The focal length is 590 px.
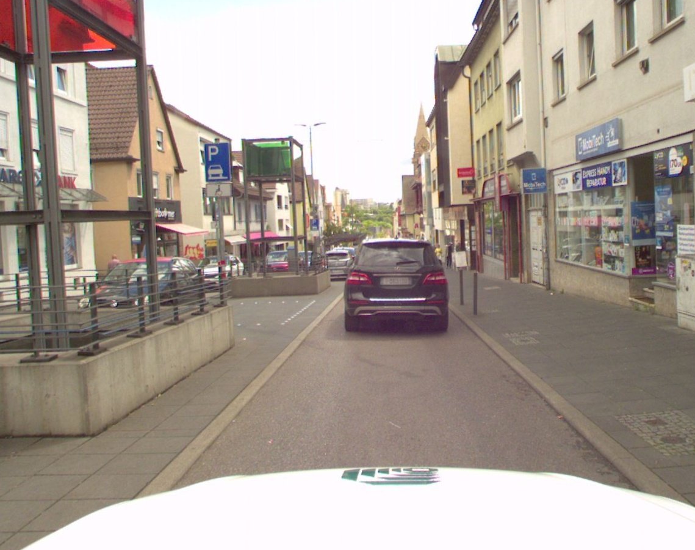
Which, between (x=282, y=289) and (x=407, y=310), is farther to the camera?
(x=282, y=289)

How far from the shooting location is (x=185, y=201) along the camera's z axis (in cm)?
4083

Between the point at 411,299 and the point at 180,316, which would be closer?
the point at 180,316

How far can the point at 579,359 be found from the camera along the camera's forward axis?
7.41 m

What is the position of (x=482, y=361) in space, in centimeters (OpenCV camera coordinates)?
(180, 112, 783)

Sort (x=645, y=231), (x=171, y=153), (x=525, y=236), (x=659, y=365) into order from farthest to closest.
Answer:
(x=171, y=153), (x=525, y=236), (x=645, y=231), (x=659, y=365)

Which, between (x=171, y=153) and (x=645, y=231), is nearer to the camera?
(x=645, y=231)

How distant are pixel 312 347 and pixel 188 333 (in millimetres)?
2318

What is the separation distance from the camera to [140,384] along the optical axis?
609 centimetres

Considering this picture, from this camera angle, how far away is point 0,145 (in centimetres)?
1988

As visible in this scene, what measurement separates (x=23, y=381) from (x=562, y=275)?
13.3 metres

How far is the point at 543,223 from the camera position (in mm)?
16502

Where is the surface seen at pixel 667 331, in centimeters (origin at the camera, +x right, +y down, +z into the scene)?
(465, 81, 837)

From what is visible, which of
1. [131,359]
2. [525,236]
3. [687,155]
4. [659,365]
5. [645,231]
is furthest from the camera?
[525,236]

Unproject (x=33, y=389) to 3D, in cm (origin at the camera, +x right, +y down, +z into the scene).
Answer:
(-255, 92, 507)

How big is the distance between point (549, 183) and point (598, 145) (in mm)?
4175

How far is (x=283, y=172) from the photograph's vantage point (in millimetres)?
20898

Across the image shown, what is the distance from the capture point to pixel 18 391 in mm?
5093

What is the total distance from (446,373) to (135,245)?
25.7m

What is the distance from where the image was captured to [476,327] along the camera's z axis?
10846 mm

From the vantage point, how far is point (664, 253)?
1114 centimetres

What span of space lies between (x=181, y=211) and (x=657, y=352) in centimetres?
3715

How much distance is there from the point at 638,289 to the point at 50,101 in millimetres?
10269
